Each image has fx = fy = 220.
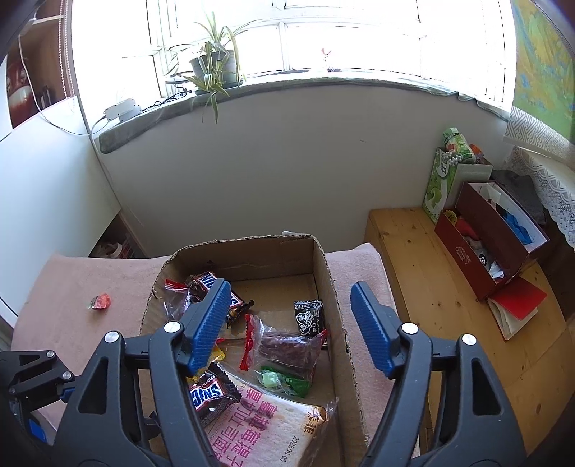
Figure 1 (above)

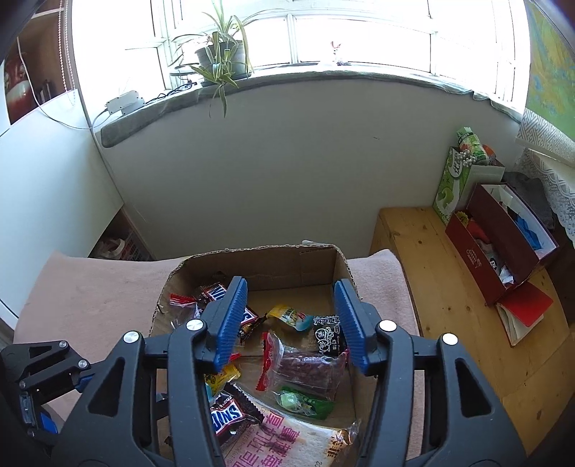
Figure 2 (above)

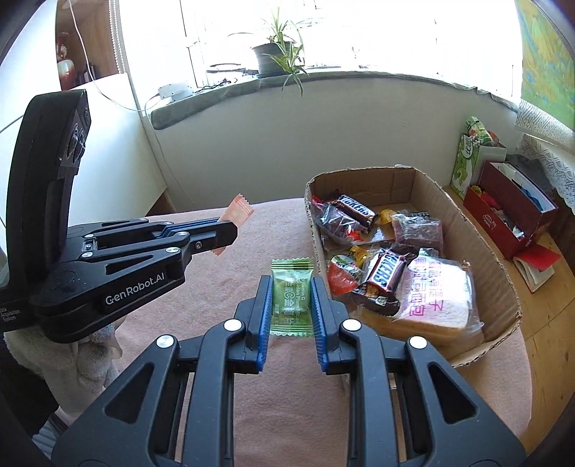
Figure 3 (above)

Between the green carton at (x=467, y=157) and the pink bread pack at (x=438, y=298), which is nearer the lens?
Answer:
Looks like the pink bread pack.
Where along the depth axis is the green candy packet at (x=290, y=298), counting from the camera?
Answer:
Its depth is about 11.4 centimetres.
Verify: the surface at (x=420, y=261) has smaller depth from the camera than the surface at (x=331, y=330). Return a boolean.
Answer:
False
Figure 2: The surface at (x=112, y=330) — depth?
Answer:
Roughly 20.8 centimetres.
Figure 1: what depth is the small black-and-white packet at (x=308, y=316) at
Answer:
Its depth is about 20.1 centimetres.
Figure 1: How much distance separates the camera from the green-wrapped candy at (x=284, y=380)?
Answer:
14.6 centimetres or so.
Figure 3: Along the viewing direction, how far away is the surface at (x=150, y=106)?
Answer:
Depth: 61.8 centimetres.
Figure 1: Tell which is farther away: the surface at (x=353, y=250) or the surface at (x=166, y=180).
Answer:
The surface at (x=166, y=180), by depth.
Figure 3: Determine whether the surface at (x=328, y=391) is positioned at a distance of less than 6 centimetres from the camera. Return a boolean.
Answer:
False
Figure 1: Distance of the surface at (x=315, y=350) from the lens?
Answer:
The surface at (x=315, y=350) sits about 15.9 centimetres away.
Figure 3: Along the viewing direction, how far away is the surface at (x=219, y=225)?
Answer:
About 14.8 centimetres from the camera.
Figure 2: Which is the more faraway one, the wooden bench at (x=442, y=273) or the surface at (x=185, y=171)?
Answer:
Farther: the surface at (x=185, y=171)
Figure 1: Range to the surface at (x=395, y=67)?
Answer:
Somewhere near 98.1 centimetres.
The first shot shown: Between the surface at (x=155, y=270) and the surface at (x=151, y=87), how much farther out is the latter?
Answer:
Looks like 64.4 centimetres.
